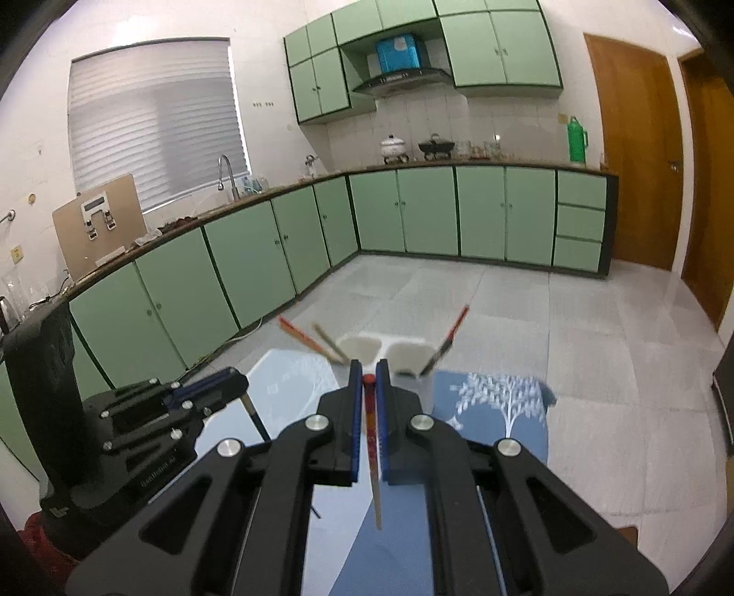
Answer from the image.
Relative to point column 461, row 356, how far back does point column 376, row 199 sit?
~1.00 metres.
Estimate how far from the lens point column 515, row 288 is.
~1.66 metres.
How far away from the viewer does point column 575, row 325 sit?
~1.23 metres.
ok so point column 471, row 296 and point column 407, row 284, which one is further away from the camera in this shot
Point column 407, row 284.
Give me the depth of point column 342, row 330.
~1.59 metres.
